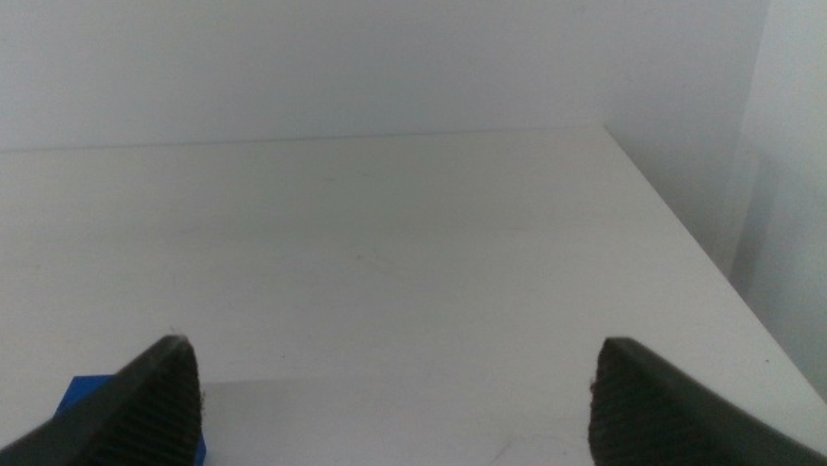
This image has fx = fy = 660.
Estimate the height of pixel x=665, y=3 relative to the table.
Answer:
12.3 cm
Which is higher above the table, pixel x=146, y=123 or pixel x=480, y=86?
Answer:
Pixel x=480, y=86
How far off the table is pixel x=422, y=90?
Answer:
4.7 cm
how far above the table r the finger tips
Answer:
17.9 cm
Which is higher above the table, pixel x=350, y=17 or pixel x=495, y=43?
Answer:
Pixel x=350, y=17
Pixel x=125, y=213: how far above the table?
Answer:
0.0 cm
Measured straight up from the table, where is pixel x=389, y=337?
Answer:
0.0 cm
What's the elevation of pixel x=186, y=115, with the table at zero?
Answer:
2.8 cm
